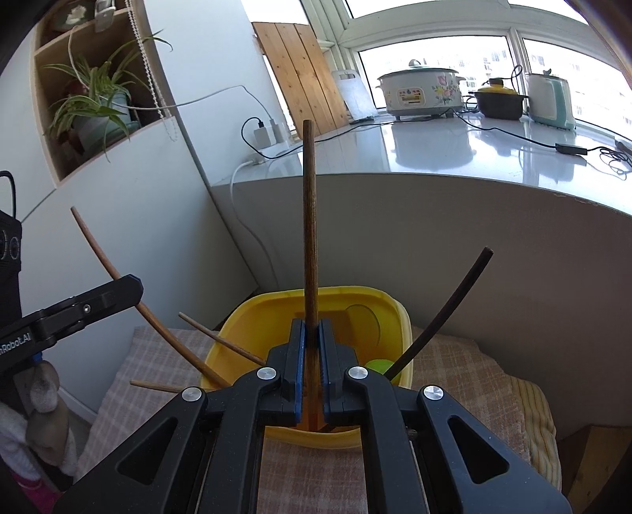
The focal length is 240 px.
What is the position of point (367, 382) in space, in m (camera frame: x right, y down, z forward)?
(0.018, 0.039, 0.071)

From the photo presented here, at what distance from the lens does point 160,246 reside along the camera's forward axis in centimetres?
45.5

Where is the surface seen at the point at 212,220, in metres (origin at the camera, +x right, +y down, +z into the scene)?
(-0.235, -0.101, 0.539)

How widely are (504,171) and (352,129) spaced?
1.762 ft

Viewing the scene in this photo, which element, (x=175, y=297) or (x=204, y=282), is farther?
(x=204, y=282)

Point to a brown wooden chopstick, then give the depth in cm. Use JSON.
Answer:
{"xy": [309, 222], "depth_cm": 11.0}

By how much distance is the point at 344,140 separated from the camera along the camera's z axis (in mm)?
473

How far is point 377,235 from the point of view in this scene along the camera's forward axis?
28.6 centimetres

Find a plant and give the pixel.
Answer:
[95,103]

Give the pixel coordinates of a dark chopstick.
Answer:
(446, 308)

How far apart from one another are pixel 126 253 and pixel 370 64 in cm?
106.0

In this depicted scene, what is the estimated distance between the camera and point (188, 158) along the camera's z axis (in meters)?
0.456

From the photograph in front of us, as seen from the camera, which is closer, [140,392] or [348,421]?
[348,421]

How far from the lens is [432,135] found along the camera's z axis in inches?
13.60

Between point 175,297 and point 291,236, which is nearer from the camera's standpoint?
point 291,236

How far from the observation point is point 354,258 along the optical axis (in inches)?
13.31

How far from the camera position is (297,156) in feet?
1.501

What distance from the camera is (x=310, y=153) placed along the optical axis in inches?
4.25

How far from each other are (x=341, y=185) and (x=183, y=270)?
41.6 centimetres

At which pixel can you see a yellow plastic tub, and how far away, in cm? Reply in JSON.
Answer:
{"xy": [356, 305], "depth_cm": 18.3}

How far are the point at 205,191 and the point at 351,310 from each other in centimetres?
47.0
